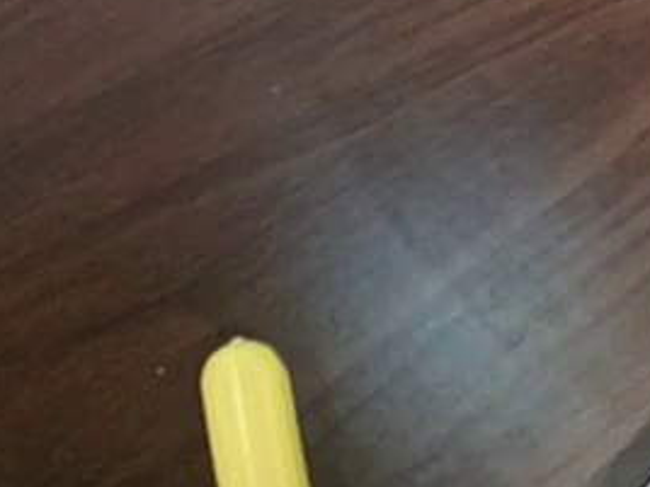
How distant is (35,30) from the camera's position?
0.197 metres

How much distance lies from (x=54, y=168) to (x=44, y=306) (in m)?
0.032

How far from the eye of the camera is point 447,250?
6.83 inches

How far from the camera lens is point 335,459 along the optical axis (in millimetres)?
164

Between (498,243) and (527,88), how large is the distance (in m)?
0.038

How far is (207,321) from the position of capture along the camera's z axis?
0.569 feet

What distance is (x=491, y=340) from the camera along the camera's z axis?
0.550 ft

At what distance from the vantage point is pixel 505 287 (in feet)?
0.558

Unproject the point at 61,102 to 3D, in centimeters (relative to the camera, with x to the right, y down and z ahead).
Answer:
(-6.5, -3.3, 19.0)

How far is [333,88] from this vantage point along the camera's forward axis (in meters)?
0.186

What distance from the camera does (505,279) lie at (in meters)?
0.171

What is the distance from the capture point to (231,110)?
0.611ft

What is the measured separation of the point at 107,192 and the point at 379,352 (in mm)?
71

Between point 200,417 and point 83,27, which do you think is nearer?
point 200,417

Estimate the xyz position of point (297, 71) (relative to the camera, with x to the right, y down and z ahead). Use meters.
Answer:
(-0.007, -0.040, 0.188)

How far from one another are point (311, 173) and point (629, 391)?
8.4 centimetres

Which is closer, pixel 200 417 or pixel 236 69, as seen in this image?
pixel 200 417

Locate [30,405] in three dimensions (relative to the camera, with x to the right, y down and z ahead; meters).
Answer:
(-0.066, 0.035, 0.172)

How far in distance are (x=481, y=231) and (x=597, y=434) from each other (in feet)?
0.165

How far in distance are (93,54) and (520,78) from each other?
10.3 centimetres

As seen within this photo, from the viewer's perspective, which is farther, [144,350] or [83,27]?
[83,27]
